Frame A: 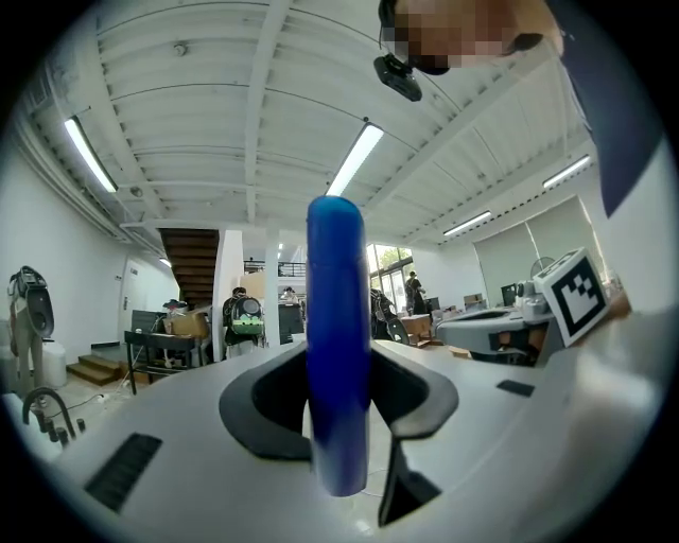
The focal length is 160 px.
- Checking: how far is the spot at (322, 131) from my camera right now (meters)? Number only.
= 1.32
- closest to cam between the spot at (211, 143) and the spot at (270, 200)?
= spot at (211, 143)
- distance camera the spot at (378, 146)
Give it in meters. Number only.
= 1.51
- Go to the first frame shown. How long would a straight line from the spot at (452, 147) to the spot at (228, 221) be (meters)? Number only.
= 3.34
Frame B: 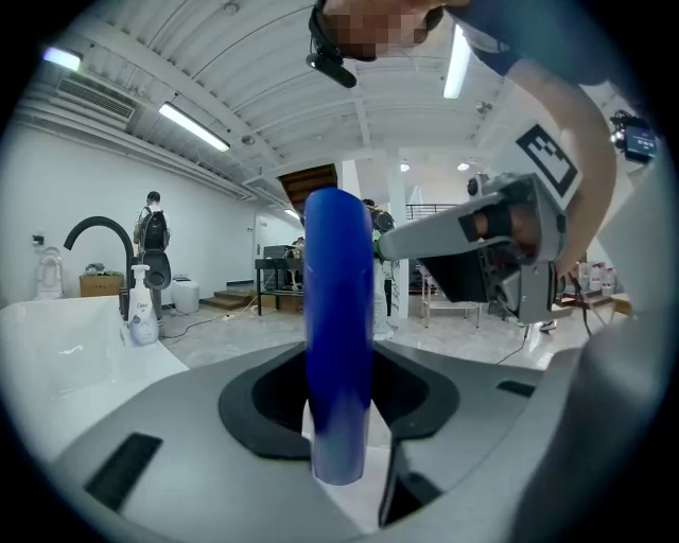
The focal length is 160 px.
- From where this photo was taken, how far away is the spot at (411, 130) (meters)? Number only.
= 1.85
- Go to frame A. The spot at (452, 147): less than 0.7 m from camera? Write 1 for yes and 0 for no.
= 0
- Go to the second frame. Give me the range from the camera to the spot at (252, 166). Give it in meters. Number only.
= 2.65
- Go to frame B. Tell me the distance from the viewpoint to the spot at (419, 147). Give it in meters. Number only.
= 1.97
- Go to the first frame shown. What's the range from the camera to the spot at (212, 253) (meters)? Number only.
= 2.73
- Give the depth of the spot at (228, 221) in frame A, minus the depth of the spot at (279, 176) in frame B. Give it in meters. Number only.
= -0.63
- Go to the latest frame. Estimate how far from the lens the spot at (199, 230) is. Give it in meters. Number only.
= 2.46
